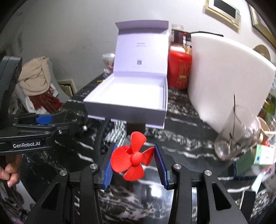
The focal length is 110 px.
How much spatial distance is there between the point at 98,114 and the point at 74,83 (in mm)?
813

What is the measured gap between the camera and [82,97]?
39.4 centimetres

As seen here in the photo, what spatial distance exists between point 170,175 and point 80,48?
0.911 metres

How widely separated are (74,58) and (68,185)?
944mm

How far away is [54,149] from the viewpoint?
0.215m

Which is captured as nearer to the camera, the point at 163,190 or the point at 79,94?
the point at 163,190

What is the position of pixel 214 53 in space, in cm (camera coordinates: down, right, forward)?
(-16.2, 20.0, 17.7)

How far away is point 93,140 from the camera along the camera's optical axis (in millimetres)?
241

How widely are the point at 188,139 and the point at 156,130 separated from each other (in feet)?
0.277

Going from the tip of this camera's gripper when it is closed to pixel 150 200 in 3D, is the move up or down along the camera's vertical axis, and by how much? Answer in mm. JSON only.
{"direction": "down", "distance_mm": 107}

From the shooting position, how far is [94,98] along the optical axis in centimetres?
31.9

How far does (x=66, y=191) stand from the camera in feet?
0.151

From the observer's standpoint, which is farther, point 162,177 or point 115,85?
point 115,85

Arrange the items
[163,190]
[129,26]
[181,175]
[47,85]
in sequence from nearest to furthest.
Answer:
1. [181,175]
2. [163,190]
3. [129,26]
4. [47,85]

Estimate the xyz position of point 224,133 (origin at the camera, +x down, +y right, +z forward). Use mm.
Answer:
(35, 193, 173)

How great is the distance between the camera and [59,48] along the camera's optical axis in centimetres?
62.5

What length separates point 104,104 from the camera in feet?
0.839

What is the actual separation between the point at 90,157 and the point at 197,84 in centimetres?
36.3

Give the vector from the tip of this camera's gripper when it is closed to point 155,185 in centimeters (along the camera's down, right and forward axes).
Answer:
(8.6, 3.4, 3.4)

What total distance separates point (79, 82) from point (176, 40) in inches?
33.33

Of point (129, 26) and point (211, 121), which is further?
point (129, 26)

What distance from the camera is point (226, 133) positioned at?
164 millimetres

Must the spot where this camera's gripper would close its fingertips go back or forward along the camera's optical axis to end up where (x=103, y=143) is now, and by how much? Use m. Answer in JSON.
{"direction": "forward", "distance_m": 0.059}

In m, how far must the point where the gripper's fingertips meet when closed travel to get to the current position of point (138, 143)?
0.026

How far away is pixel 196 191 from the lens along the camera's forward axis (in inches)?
5.56

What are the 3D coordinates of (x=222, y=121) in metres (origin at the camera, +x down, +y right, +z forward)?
(0.011, 0.226, 0.208)

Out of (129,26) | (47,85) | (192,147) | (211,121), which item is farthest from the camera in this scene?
(47,85)
